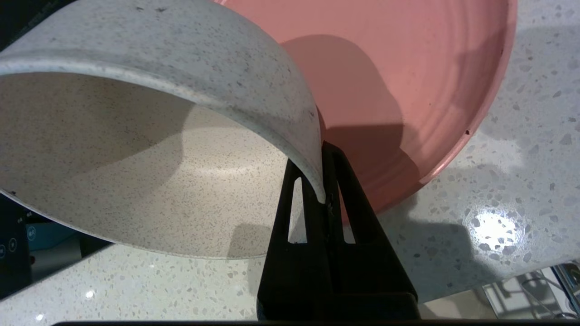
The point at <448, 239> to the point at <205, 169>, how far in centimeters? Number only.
14
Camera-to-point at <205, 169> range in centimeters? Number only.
19
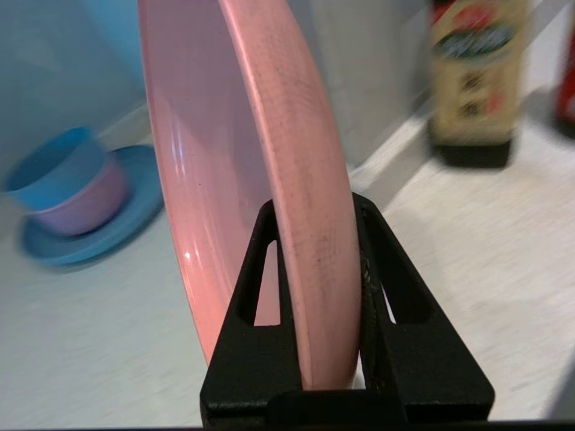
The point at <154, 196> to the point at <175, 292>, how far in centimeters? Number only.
14
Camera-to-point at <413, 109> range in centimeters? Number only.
36
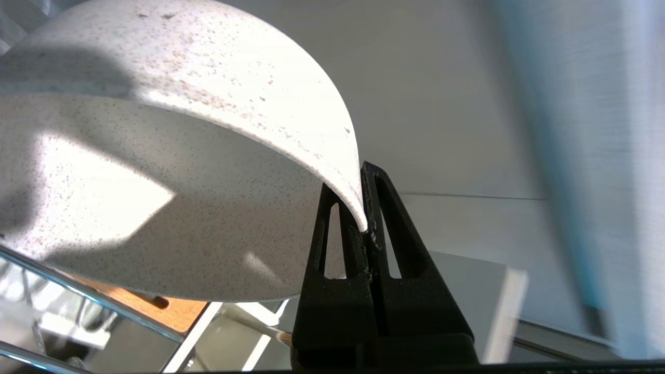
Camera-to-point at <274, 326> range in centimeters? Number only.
33
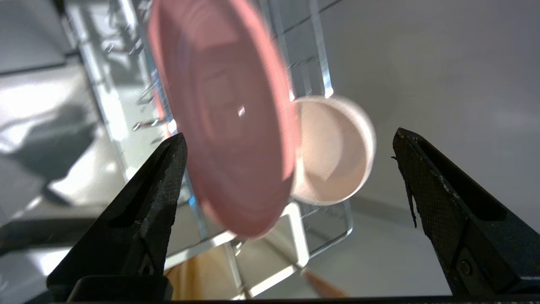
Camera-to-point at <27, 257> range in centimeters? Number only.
48
